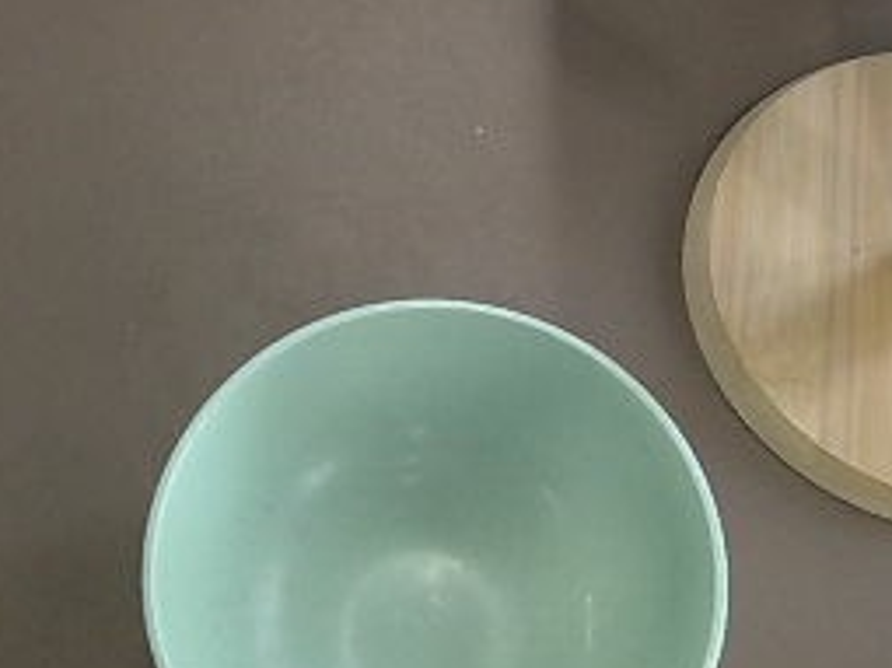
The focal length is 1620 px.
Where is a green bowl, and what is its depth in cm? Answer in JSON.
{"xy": [435, 550], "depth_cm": 41.7}
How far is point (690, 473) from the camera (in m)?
0.38
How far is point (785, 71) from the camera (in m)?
0.50
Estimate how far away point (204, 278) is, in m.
0.46
